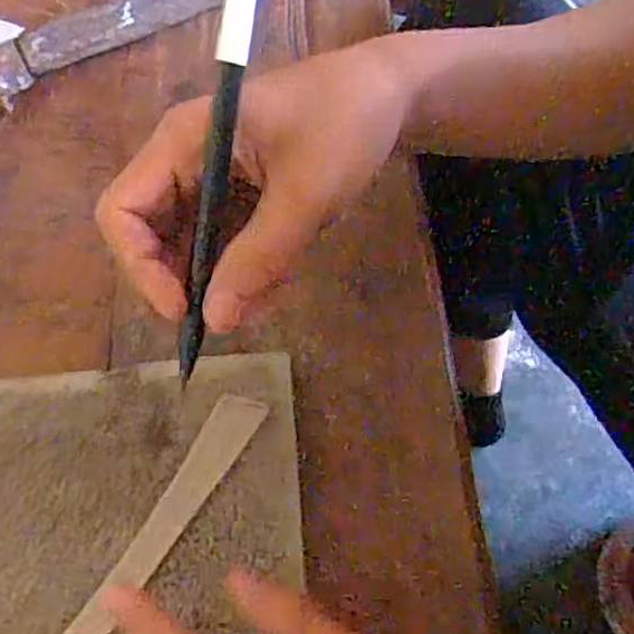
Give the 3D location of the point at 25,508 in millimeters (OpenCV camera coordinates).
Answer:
(-129, 85, 331)

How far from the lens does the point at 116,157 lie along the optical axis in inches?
16.80

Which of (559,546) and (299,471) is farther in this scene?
(559,546)

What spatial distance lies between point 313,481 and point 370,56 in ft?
0.61

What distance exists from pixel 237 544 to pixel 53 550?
0.08 metres

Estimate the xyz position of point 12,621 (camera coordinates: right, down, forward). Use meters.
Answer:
(-0.127, 0.127, 0.312)

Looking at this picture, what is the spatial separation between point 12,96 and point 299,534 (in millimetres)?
311

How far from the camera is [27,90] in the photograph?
449mm

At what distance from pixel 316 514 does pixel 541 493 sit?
47.2cm

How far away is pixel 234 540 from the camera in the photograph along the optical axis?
0.32 meters

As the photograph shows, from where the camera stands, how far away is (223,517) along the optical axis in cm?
32.8

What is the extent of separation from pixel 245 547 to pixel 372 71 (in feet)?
0.66

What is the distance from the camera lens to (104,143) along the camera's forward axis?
0.43 metres

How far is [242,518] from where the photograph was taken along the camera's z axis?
32.7 cm

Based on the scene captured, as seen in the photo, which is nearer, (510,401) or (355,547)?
(355,547)

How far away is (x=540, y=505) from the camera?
0.73 metres

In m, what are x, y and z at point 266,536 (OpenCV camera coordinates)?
(-0.022, 0.096, 0.323)

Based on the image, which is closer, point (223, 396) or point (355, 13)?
point (223, 396)

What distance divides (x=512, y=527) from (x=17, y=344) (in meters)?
0.52

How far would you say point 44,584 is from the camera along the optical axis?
31.8 centimetres

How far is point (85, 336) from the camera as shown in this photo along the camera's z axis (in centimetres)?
37.4

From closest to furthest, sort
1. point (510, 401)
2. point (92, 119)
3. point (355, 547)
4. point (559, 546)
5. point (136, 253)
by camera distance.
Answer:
point (136, 253)
point (355, 547)
point (92, 119)
point (559, 546)
point (510, 401)

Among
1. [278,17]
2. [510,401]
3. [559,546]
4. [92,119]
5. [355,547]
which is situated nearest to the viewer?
[355,547]
